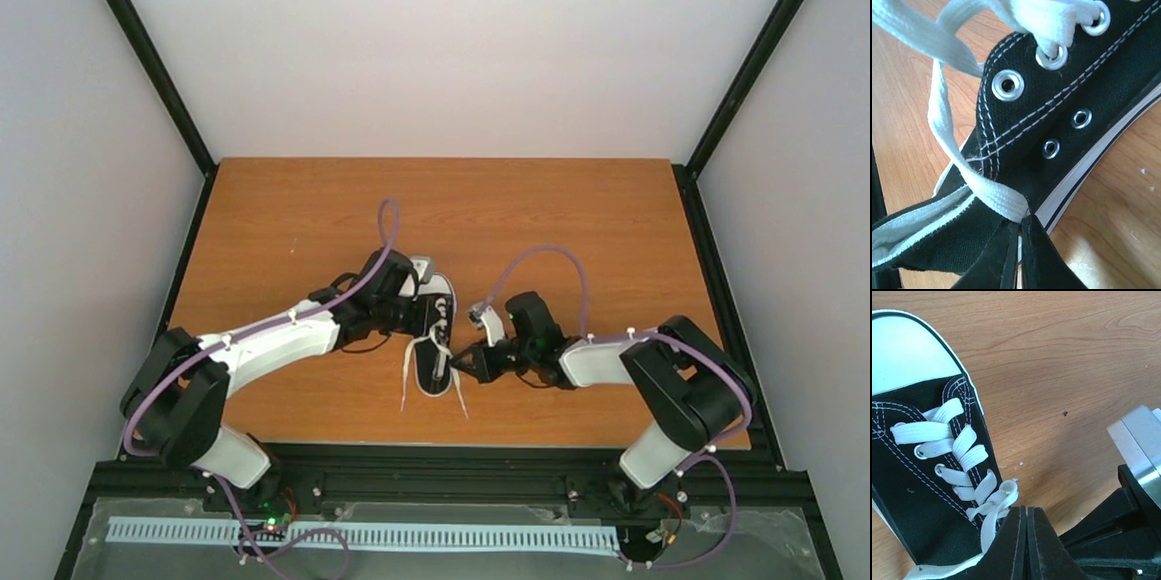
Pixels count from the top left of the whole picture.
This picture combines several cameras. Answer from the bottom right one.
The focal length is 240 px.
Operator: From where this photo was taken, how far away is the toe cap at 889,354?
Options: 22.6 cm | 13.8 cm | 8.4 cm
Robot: 13.8 cm
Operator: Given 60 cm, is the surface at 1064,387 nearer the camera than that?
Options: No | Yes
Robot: Yes
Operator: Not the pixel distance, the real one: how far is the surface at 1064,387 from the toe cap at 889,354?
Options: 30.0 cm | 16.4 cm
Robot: 16.4 cm
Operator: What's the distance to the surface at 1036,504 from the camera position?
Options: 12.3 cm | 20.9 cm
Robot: 20.9 cm
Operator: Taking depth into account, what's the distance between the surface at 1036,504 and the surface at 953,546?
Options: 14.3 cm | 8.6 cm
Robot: 8.6 cm
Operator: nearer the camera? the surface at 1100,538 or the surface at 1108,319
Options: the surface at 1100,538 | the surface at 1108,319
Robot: the surface at 1100,538
